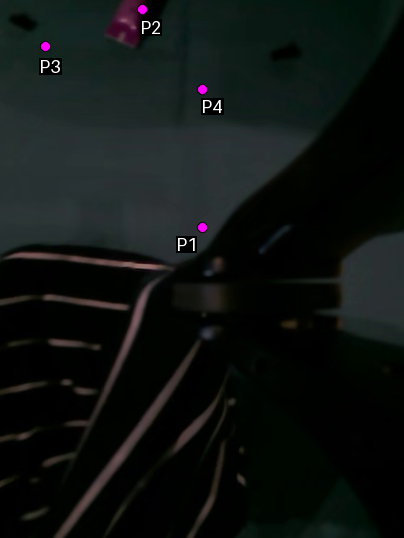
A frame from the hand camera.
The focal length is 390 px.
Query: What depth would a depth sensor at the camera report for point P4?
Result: ~25.8 centimeters
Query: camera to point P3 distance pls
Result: ~28.4 centimeters
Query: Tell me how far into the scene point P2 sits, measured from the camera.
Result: ~26.7 centimeters
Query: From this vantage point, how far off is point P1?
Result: ~24.1 centimeters
